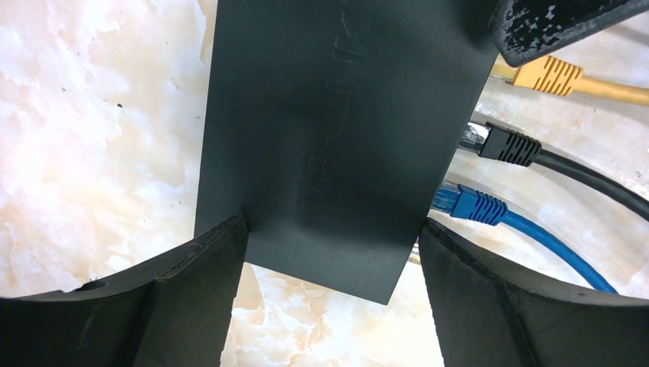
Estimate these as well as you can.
Which is closest to the camera between point (243,63) and point (191,298)?
[A] point (243,63) [B] point (191,298)
[B] point (191,298)
Distance from camera to point (251,333) minus distance to point (316,21): what is it?
[A] 4.0 inches [B] 2.0 inches
[A] 4.0 inches
Can you tell if point (526,112) is more than 14 inches away from the camera?
[A] No [B] Yes
[A] No
Can you estimate how far point (316,21) is from point (41,223)?
[A] 8.4 inches [B] 6.0 inches [C] 4.2 inches
[A] 8.4 inches
